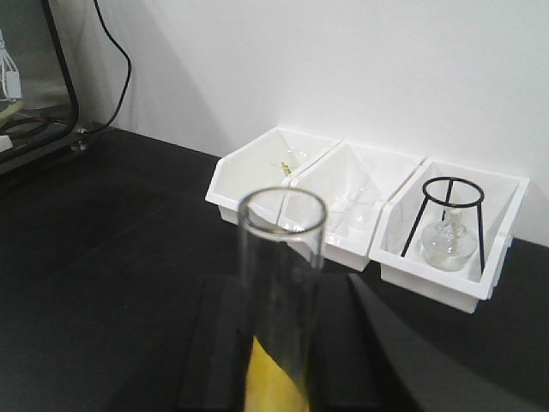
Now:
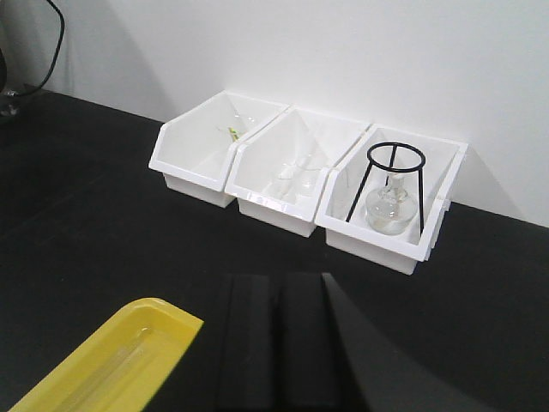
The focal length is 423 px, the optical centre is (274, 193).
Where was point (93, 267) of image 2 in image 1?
[153, 295]
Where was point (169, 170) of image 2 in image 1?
[225, 203]
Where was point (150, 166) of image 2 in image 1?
[207, 198]
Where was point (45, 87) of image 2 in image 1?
[111, 125]
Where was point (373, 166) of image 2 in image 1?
[429, 200]
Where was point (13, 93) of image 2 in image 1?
[83, 130]
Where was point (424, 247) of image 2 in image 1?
[486, 285]
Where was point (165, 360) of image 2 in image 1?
hidden
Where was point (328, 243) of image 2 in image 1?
[382, 278]
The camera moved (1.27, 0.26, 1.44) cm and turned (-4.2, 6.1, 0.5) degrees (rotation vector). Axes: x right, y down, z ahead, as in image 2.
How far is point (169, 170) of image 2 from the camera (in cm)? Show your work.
Match in image 1: (225, 203)
Lens distortion: small
Corrected for the turn = (225, 203) rotated by (4.2, -6.1, -0.5) degrees = (178, 172)
Shift in x = 178 - 169 = 9 px, too small to triangulate
Depth ~ 72.2 cm
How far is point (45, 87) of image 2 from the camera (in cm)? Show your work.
Match in image 1: (111, 125)
Lens distortion: small
Corrected for the turn = (111, 125) rotated by (4.2, -6.1, -0.5) degrees = (53, 90)
Shift in x = 53 - 45 = 8 px, too small to triangulate
Depth ~ 117.4 cm
